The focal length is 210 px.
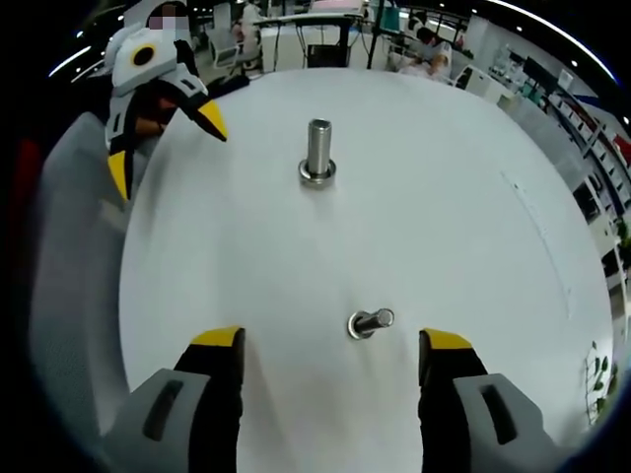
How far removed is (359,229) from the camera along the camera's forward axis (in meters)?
0.184

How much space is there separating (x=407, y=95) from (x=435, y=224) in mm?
366

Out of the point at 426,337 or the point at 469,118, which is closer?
the point at 426,337

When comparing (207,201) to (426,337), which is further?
(207,201)

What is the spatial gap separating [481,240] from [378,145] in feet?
0.574

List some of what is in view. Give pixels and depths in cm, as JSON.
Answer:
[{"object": "small bolt", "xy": [371, 322], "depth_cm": 10.6}, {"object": "metal collar", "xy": [316, 176], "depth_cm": 19.1}]

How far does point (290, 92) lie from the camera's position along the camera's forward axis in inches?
12.72

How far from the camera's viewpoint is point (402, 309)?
151 millimetres

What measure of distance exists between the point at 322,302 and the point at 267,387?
7.8 cm

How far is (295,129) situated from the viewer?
253 mm

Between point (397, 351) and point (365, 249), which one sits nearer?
point (397, 351)

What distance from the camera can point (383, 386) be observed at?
0.400 feet

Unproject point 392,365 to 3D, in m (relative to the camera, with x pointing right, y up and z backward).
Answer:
(0.052, -0.093, -0.130)

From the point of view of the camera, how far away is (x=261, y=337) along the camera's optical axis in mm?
136

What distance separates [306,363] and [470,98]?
902 mm

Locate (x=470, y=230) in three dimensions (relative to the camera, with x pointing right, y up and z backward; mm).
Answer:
(166, 12, -192)

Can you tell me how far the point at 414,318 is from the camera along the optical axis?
0.148m

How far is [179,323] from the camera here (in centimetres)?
13.4
